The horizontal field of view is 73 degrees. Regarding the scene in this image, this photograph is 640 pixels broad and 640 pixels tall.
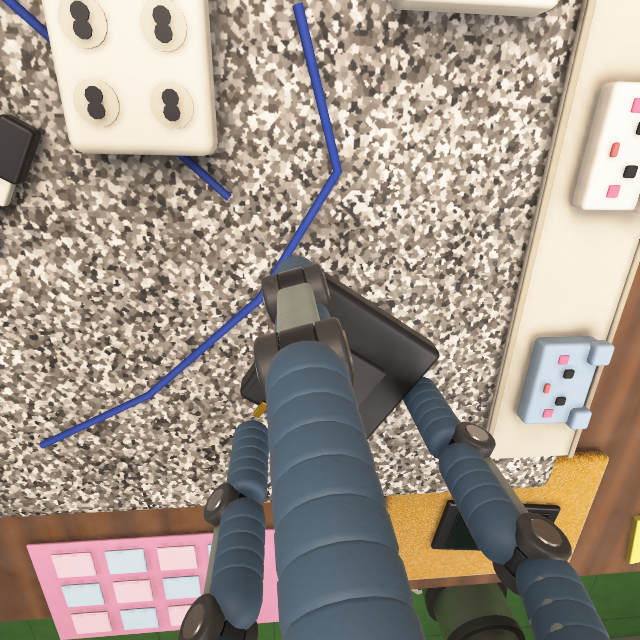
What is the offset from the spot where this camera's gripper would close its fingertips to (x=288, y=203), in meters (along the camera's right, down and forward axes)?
(-0.026, -0.115, 0.150)

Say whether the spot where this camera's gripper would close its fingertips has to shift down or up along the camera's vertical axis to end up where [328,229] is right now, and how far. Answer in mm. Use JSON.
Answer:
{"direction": "up", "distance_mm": 97}

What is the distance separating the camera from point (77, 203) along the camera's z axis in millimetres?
309

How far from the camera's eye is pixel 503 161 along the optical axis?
12.84 inches

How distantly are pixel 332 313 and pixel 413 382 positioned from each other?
1.90 inches

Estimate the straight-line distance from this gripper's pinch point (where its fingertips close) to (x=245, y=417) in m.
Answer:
0.24

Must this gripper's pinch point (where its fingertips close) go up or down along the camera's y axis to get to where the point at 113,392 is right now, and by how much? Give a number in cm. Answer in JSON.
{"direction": "down", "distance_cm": 3.7}

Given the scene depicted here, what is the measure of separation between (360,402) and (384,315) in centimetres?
3.8

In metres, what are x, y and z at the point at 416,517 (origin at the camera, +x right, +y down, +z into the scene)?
(0.117, 0.240, 0.519)

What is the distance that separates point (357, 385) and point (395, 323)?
0.096 ft

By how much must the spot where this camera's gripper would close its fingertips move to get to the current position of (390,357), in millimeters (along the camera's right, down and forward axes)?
(26, -11, 1)

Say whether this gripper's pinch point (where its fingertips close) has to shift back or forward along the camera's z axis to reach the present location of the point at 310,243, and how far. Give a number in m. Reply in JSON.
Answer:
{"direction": "forward", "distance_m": 0.164}

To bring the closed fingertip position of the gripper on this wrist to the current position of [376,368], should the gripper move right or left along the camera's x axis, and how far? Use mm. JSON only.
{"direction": "right", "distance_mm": 20}

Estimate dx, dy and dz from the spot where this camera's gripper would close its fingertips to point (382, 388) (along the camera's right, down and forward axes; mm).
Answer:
(24, 2, 7)

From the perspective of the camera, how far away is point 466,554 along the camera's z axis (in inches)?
21.90

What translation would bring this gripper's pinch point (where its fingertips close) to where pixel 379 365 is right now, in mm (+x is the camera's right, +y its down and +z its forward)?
(22, -8, 2)

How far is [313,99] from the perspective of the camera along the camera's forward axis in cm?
29.7

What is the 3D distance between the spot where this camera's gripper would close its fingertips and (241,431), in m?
0.04

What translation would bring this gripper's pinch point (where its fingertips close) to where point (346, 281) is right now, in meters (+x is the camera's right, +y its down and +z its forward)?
(0.019, -0.059, 0.180)

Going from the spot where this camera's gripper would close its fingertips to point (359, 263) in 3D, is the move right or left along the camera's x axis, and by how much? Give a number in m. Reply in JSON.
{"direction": "right", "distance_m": 0.030}
